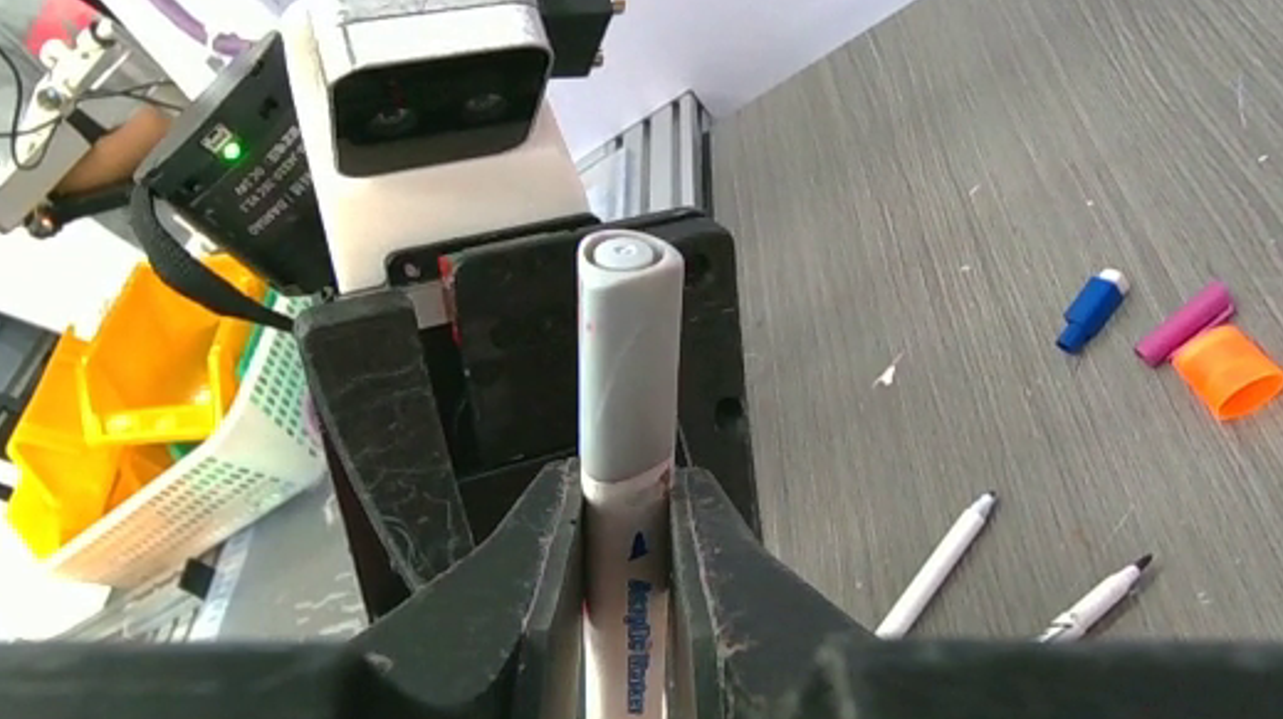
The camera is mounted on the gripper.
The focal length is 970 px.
<question>To pick up the orange cap, how wide is it across in centimeters?</question>
<answer>3.3</answer>
<question>The pen at pixel (x=928, y=576) is how far from the camera in centimeters?</question>
<answer>40.0</answer>
<question>Which is nearest the camera out of the orange cap and the white basket?</question>
<answer>orange cap</answer>
